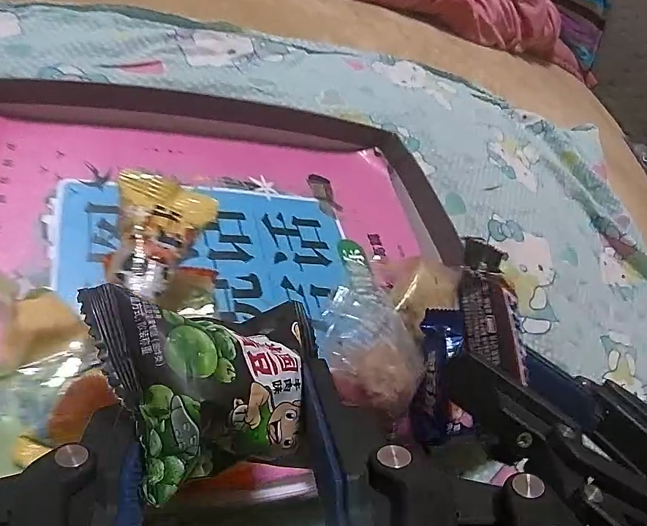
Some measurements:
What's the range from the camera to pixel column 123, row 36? Depth: 31.3 centimeters.
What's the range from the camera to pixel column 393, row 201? Depth: 32.3 centimeters.
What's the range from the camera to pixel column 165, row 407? Depth: 8.7 centimeters.
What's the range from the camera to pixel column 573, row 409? Depth: 15.3 centimeters.
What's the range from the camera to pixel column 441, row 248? Depth: 29.9 centimeters.
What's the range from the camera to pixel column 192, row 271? Depth: 19.0 centimeters.
